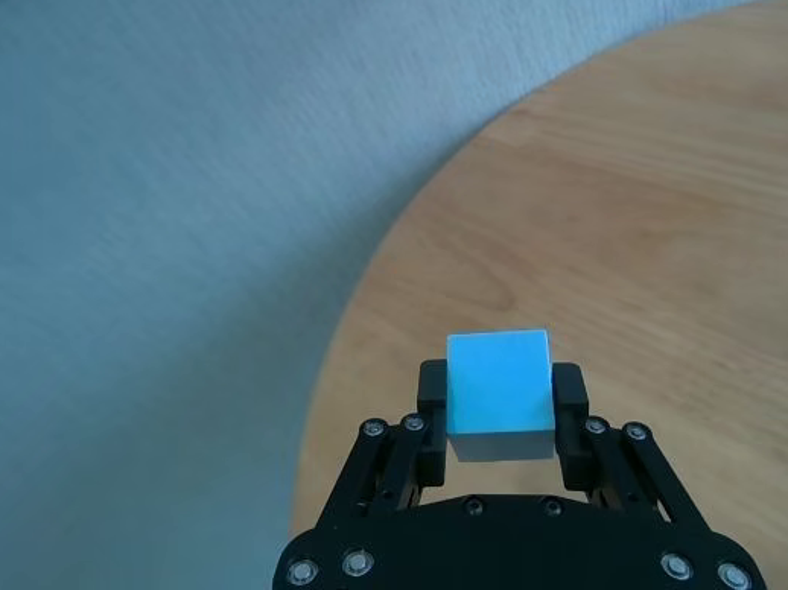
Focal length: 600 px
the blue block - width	28mm
